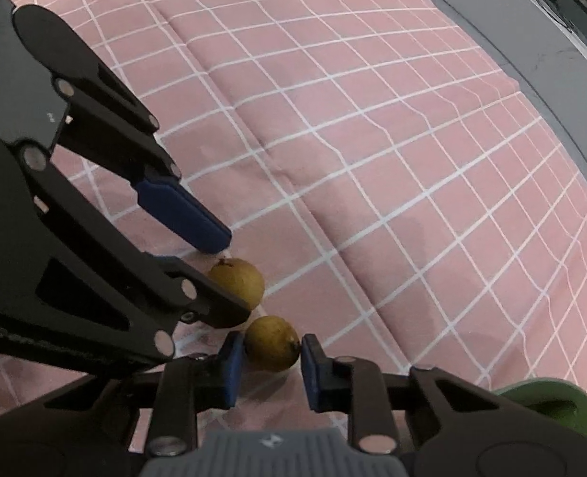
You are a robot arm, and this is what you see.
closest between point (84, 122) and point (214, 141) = point (84, 122)
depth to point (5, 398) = 5.0 in
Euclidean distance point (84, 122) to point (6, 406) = 5.9 in
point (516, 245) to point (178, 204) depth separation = 3.8 in
